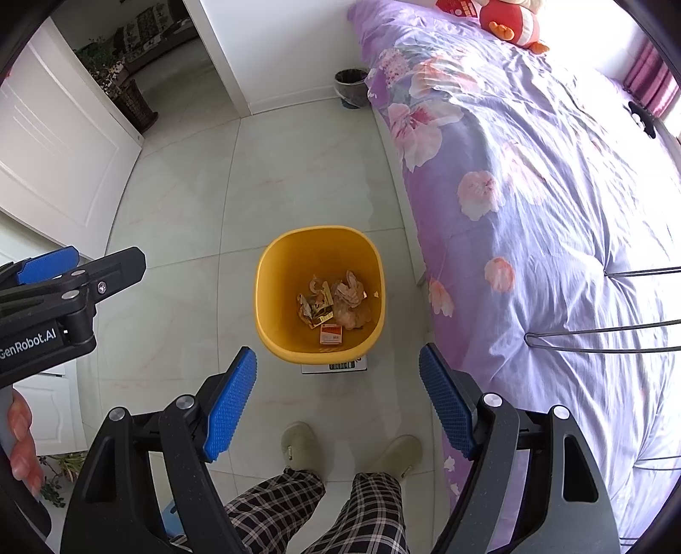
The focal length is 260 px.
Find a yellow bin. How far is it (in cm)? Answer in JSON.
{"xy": [324, 252], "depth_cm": 52.2}
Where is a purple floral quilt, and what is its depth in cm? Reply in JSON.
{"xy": [537, 189], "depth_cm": 30.5}
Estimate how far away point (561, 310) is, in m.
0.264
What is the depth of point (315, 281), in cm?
62.6
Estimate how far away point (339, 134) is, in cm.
99.1
